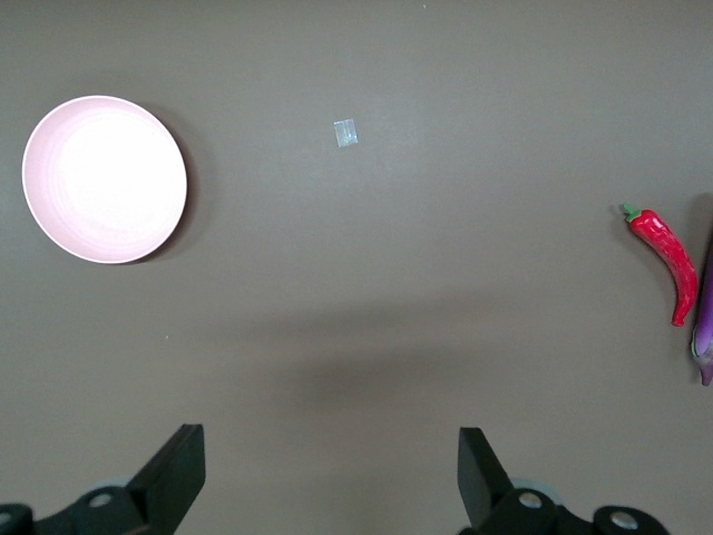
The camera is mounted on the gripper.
Operator: How distant is the red chili at (679, 263) from the pink plate at (106, 180), in cm? Answer in JSON.
Robot: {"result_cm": 71.3}
Operator: Along the viewing direction, how far away is the red chili at (679, 263), in cm? Answer in JSON.
Robot: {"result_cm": 52.3}
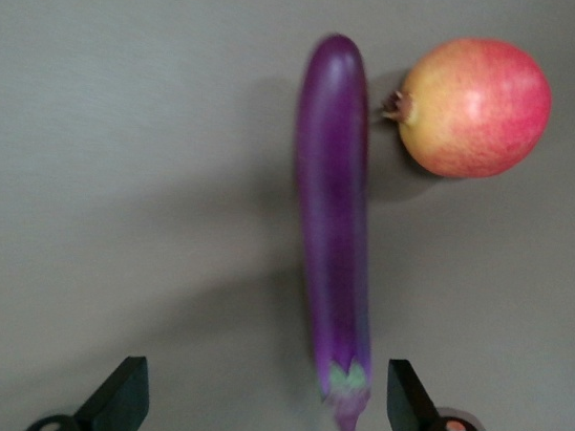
Operator: How distant is the apple at (471, 106) from the eggplant at (334, 229), in cm? Answer in JSON.
Robot: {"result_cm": 9.4}
Operator: Along the viewing direction, how far away is the eggplant at (334, 229), in cm? Answer in JSON.
Robot: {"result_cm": 22.4}
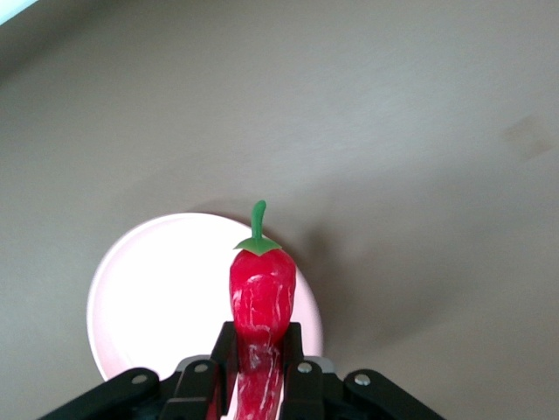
Operator: How distant is the point at (431, 163) from the chili at (261, 283), in cm? Answer in JSON.
Robot: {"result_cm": 18.1}
Operator: Along the viewing direction, how far away is the point at (456, 106), in cm? Answer in JSON.
Robot: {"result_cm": 25.2}
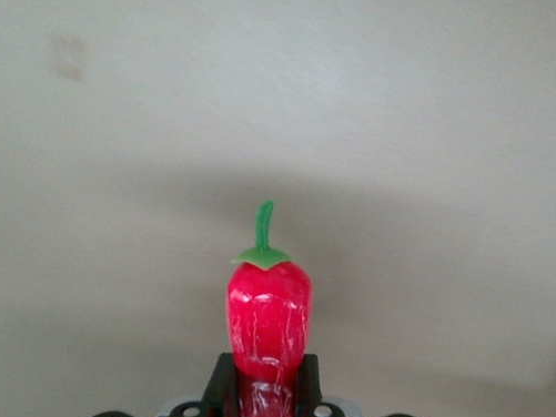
Operator: How distant is the chili at (265, 303) from the point at (486, 237), in cm? Answer in JSON.
Robot: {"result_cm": 23.3}
Operator: Along the viewing direction, how far away is the chili at (265, 303), in cm? Answer in JSON.
Robot: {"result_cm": 14.6}
